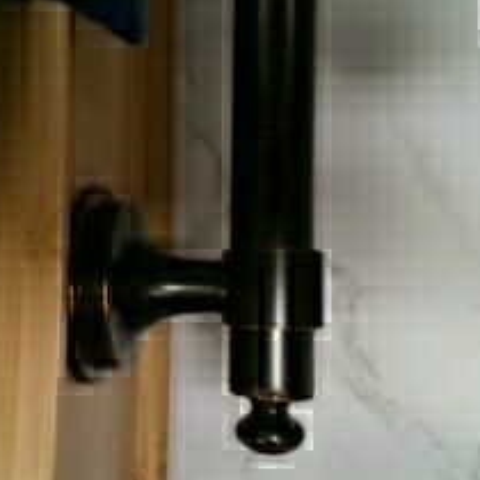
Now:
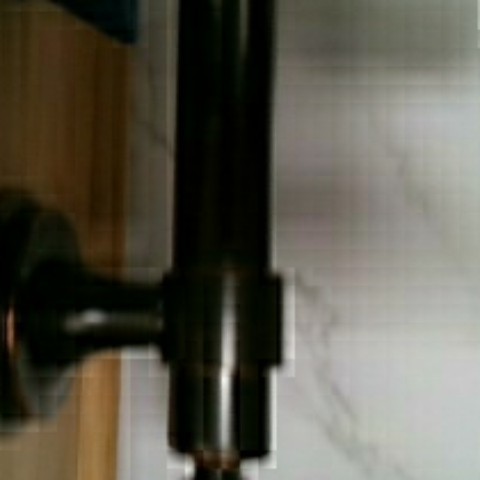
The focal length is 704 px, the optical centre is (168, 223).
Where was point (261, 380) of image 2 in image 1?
[308, 336]
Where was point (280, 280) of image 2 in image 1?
[320, 255]
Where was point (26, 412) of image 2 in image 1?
[115, 360]
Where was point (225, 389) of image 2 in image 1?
[277, 344]
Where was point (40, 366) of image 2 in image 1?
[122, 330]
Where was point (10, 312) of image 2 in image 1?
[104, 284]
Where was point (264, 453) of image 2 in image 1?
[308, 397]
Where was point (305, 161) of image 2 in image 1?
[332, 154]
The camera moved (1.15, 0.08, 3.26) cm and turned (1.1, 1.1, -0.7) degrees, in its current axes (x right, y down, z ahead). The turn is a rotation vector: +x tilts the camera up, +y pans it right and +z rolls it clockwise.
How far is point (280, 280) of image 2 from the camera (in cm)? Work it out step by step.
In image 1: (320, 255)
Lens distortion: small
Without the rotation = (320, 255) rotated by (-1.1, -1.1, 0.7) degrees = (306, 270)
Shift in x = 306 - 280 = 26 px
Pixels from centre = 306 - 168 = 138 px
Depth = (focal length · move right - pixels from centre · move ahead) / shift = (704 · 1.15 - 138 · 3.26) / 26 = (809.6 - 449.88) / 26 = 359.72 / 26 = 13.8 cm
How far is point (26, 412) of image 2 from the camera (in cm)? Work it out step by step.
In image 1: (115, 360)
Lens distortion: small
Without the rotation = (115, 360) rotated by (-1.1, -1.1, 0.7) degrees = (99, 374)
Shift in x = 99 - 26 = 73 px
Pixels from centre = 99 - 168 = -69 px
Depth = (focal length · move right - pixels from centre · move ahead) / shift = (704 · 1.15 - (-69) · 3.26) / 73 = (809.6 - (-224.94)) / 73 = 1034.54 / 73 = 14.2 cm
